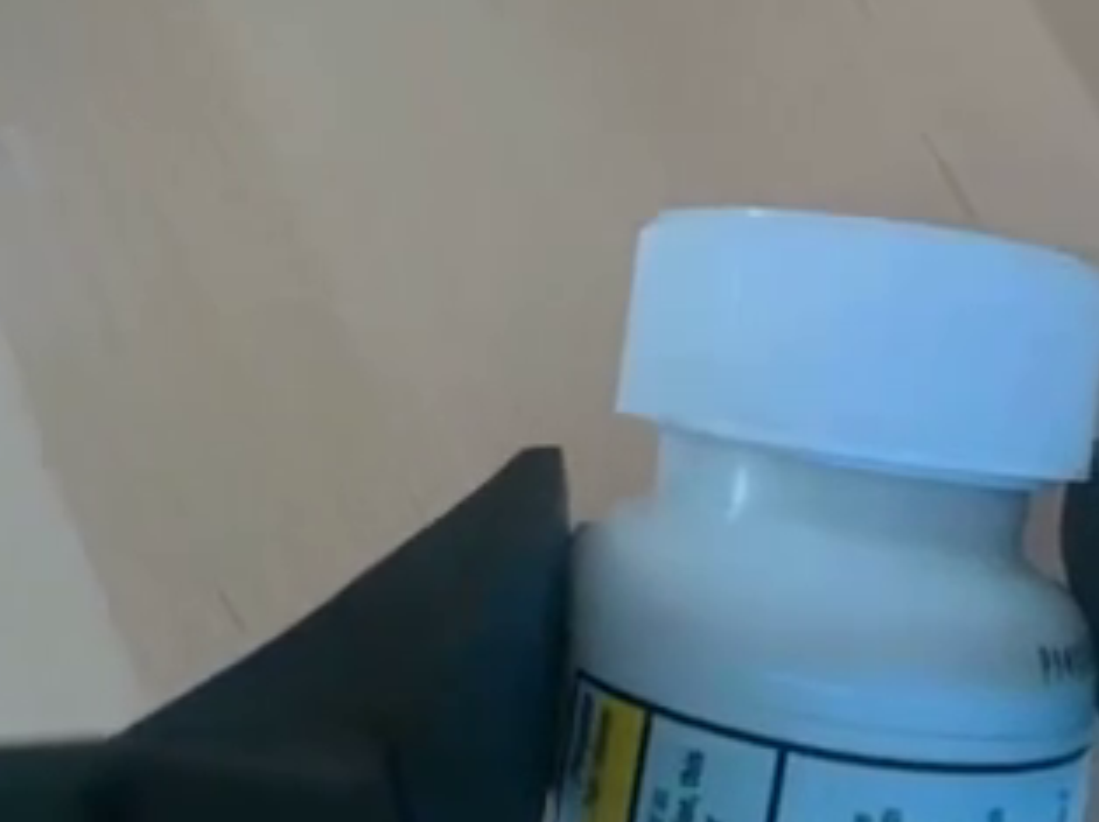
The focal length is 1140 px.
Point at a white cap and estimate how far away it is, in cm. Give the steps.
Location: (862, 344)
Endpoints: (851, 466), (882, 220)
Size in the image = √((882 - 851)² + (466 - 220)²) = 248 px
True size ≈ 1.9 cm
Depth = focal length × true size / size in the image = 1140 × 1.9 / 248 = 8.7 cm
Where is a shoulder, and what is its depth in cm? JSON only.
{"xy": [817, 575], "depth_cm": 8.5}
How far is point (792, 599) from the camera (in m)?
0.084
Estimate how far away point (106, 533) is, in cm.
14.8
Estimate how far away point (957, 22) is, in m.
0.133
